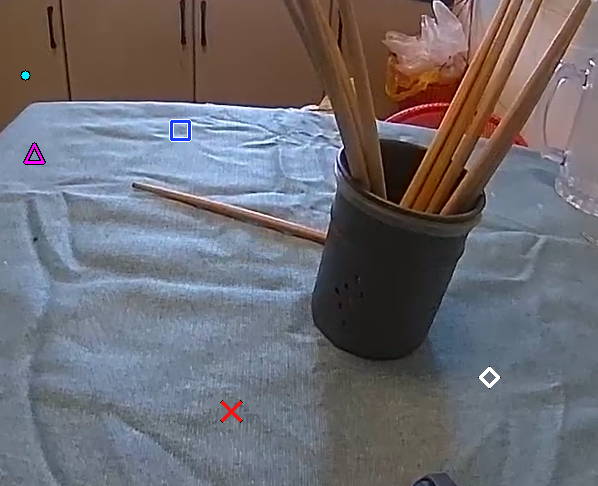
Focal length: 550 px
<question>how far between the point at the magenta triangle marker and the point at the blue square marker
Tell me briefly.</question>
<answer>Around 14.7 centimeters, point to point.</answer>
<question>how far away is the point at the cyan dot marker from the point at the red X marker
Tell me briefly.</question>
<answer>151.1 centimeters</answer>
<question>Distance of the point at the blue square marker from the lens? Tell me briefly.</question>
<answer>54.2 centimeters from the camera.</answer>
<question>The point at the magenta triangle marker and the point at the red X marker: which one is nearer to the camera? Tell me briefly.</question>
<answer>That's the point at the red X marker.</answer>
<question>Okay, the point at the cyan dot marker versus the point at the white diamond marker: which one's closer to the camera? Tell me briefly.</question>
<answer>The point at the white diamond marker is in front.</answer>
